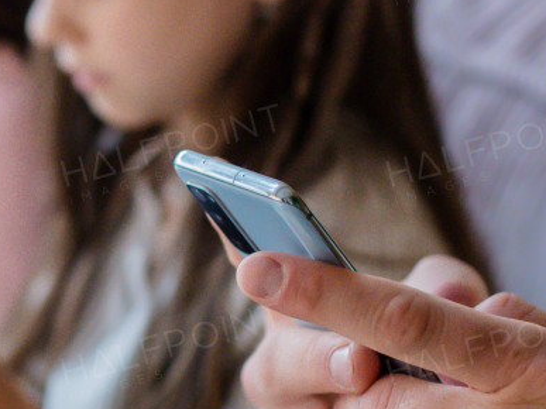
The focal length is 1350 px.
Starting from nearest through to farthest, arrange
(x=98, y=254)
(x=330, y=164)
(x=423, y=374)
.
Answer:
(x=423, y=374), (x=330, y=164), (x=98, y=254)

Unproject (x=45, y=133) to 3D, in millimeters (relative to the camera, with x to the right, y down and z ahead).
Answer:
(-160, -51, 953)

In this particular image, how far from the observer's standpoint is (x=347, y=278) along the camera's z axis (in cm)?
42

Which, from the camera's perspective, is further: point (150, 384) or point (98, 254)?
point (98, 254)

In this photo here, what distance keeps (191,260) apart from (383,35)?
0.53 ft

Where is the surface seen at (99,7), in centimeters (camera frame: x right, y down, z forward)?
(-10, -11, 75)

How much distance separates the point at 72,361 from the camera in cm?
85

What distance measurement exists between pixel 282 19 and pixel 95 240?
23cm

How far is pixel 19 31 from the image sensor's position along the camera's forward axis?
105cm

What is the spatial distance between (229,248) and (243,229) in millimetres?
46

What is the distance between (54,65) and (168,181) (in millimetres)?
151

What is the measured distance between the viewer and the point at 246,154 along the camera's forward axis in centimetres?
76

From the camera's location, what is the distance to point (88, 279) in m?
0.88

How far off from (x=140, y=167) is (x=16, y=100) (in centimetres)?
18

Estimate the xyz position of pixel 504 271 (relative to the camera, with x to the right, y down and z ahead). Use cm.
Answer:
(14, 4, 84)

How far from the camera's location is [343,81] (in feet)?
2.42

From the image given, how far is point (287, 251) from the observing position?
1.50 ft

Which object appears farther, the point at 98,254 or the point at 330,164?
the point at 98,254

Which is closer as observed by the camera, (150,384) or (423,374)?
(423,374)

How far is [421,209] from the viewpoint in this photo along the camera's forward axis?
0.70m

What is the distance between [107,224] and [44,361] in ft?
0.33

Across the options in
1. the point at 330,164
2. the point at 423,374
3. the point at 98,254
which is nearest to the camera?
the point at 423,374

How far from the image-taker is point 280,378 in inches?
20.0
